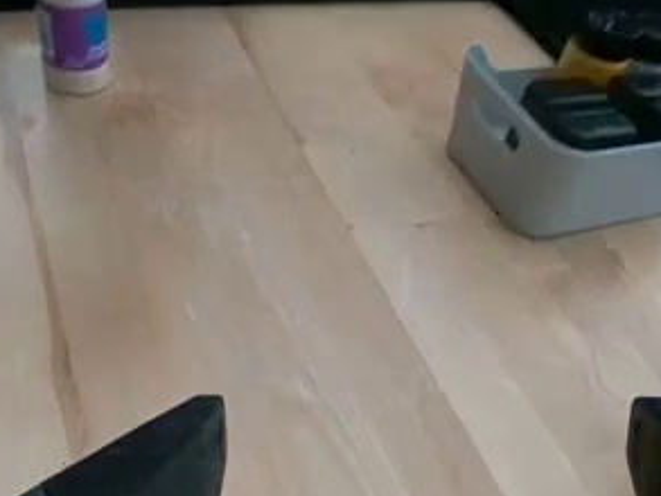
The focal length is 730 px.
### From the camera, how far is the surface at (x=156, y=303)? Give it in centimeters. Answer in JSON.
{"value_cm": 42.3}

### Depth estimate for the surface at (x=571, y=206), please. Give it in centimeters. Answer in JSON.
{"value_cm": 50.4}

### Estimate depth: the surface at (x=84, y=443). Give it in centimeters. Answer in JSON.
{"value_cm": 35.3}

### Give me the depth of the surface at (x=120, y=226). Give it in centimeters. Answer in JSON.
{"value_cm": 46.4}

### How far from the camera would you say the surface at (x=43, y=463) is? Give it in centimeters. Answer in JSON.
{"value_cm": 34.2}

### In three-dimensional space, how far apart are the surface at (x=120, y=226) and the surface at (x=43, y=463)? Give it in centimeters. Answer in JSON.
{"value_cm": 16.7}

